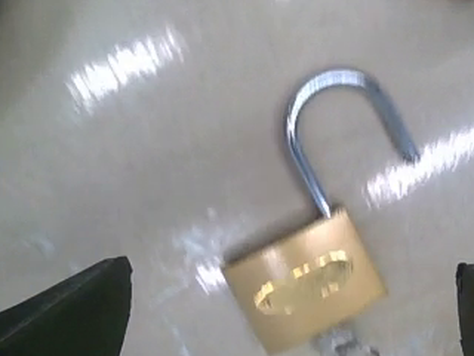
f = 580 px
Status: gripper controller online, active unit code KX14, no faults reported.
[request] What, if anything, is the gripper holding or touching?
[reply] The gripper does not appear to be holding or touching anything.
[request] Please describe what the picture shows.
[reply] An open brass padlock with a silver shackle lies on a shiny, light greyish surface, with dark gripper fingers visible at the lower left and right edges.
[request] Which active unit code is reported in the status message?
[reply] The active unit code is KX14.
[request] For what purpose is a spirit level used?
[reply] A spirit level is used to check whether a surface is horizontal or vertical.
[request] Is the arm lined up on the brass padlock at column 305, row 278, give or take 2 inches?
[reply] no
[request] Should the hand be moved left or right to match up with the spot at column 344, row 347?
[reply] right
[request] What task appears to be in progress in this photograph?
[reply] Possibly reaching for an open padlock
